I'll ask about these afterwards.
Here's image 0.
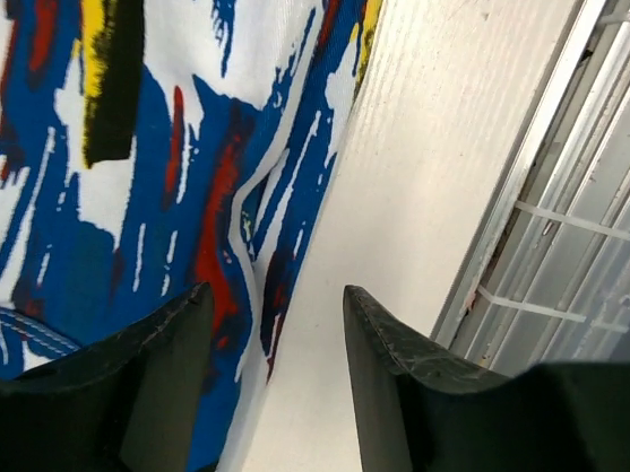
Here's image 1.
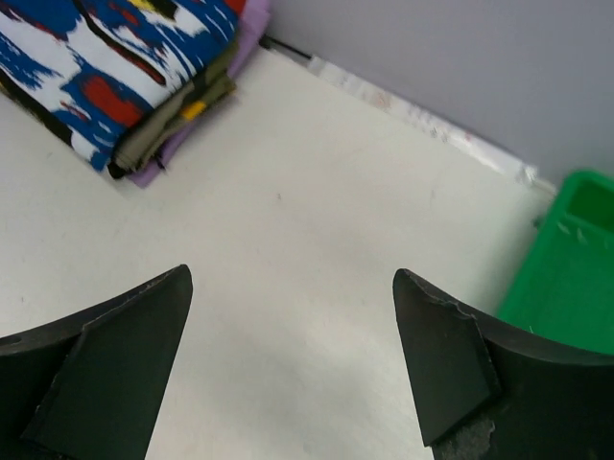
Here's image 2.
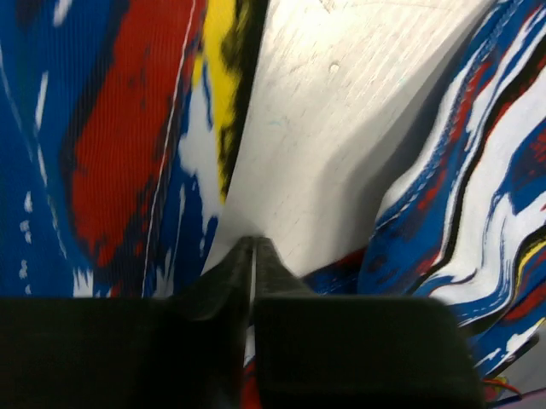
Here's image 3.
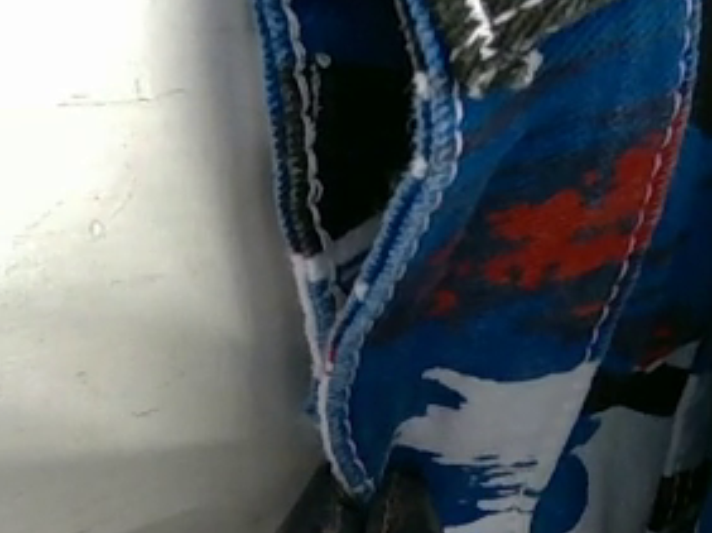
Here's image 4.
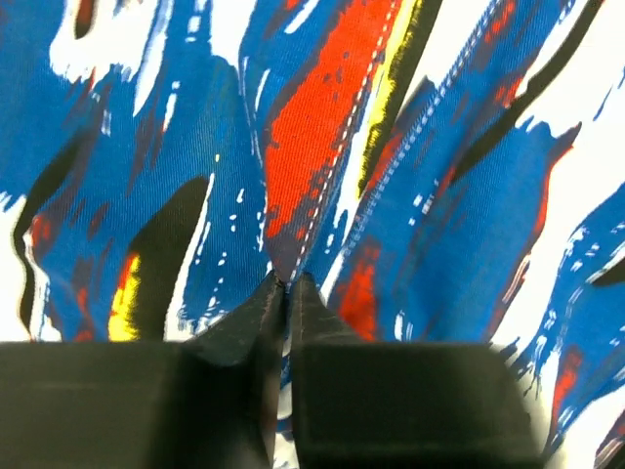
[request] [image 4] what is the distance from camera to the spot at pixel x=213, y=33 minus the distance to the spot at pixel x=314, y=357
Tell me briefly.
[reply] 10.2 cm farther.
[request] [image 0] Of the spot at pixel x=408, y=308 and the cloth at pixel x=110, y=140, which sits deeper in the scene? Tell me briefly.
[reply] Farther: the spot at pixel x=408, y=308
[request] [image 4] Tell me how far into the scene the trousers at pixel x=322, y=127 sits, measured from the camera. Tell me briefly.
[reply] Depth: 15.3 cm.
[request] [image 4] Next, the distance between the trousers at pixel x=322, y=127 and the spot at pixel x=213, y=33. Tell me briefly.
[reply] That's roughly 5.2 cm.
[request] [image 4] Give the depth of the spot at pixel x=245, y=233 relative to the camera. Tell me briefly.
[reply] Maybe 16.3 cm.
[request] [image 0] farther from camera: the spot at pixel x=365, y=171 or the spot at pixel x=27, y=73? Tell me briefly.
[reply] The spot at pixel x=365, y=171, it's more distant.
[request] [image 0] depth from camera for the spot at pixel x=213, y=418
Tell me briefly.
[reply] Somewhere near 22.2 cm.
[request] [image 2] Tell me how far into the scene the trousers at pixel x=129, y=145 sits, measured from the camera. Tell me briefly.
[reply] It's about 10.8 cm away.
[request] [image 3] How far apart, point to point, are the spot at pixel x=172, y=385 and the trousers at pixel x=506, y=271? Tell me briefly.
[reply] roughly 4.2 cm
